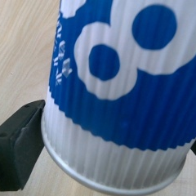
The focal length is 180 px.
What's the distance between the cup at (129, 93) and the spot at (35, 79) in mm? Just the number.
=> 196
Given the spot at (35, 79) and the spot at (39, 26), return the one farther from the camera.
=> spot at (39, 26)
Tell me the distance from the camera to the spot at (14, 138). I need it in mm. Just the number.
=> 65
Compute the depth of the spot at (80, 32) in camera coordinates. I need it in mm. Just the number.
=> 44
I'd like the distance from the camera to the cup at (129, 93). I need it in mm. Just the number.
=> 45
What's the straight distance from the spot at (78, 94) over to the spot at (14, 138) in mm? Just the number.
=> 33
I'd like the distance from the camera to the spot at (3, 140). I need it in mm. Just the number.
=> 62
